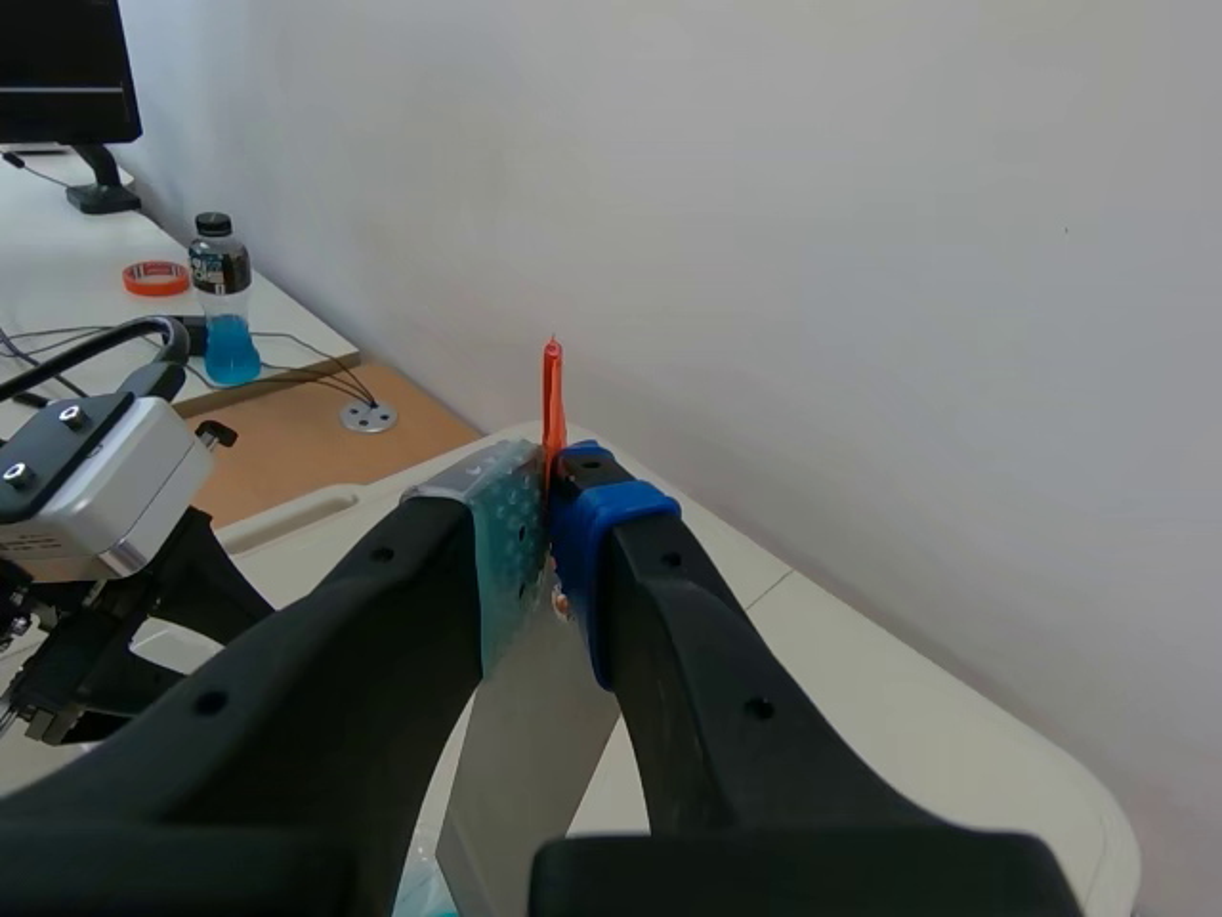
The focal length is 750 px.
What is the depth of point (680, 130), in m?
0.68
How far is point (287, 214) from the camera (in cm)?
118.2
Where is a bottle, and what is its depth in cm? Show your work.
Location: (218, 253)
Edge pixels: (213, 213), (237, 385)
Span in the image = √((237 − 213)² + (385 − 213)²) = 174 px
Physical span ≈ 23.1 cm
Distance from the camera = focal length × physical span / span in the image = 750 × 23.1 / 174 = 99.6 cm
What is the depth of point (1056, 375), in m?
0.55
